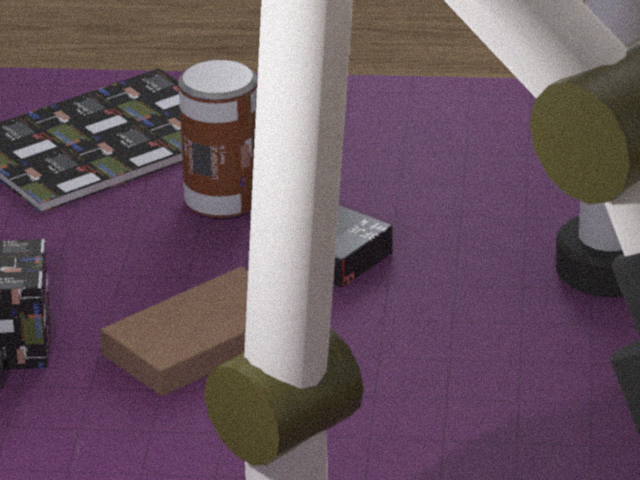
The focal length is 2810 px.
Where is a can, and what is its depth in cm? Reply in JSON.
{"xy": [218, 138], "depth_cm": 233.1}
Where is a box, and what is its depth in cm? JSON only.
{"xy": [182, 334], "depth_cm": 218.0}
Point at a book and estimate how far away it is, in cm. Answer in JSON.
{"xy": [92, 141], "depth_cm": 247.8}
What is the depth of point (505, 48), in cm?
153.7
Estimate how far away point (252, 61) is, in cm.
421.9
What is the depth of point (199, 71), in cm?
234.7
